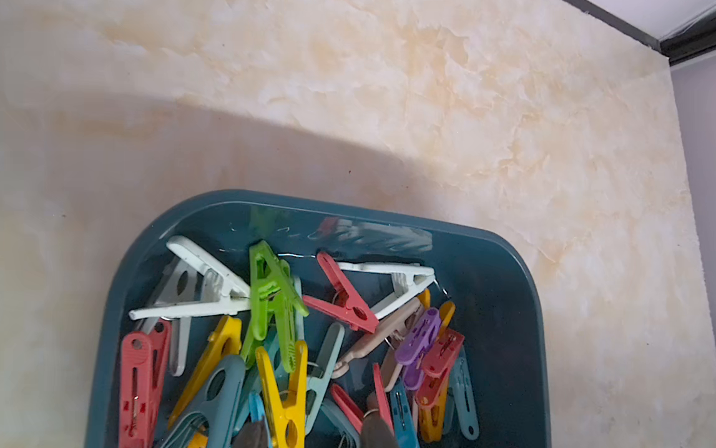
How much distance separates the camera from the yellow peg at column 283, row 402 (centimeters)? 21.4
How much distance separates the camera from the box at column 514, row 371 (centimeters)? 28.6
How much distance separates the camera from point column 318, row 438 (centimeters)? 24.2
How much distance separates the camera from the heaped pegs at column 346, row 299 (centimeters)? 25.4
